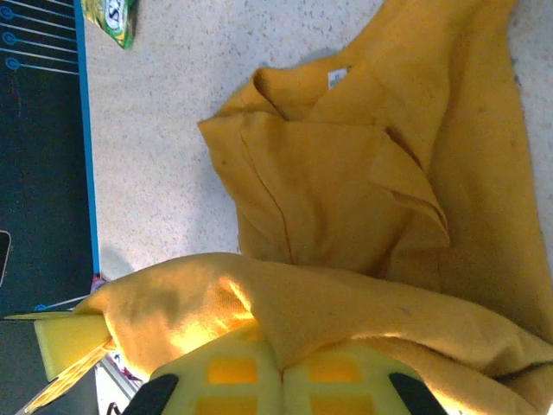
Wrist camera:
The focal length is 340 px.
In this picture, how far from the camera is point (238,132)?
275 mm

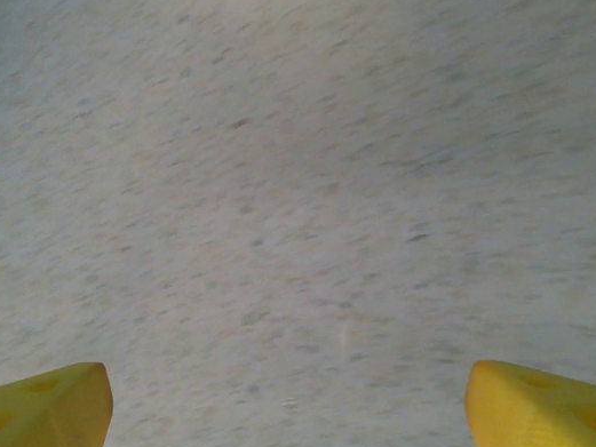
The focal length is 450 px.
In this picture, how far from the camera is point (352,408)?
190 mm

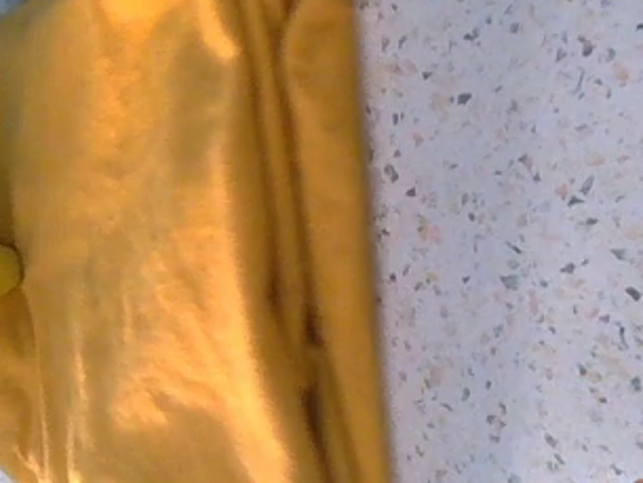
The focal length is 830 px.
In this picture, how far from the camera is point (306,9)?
190 mm

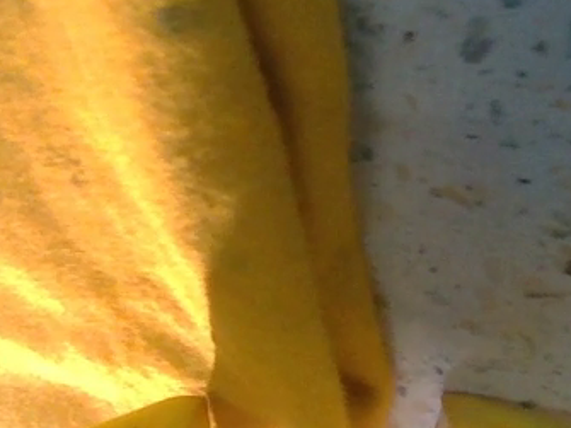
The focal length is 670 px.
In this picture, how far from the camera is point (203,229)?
79 mm

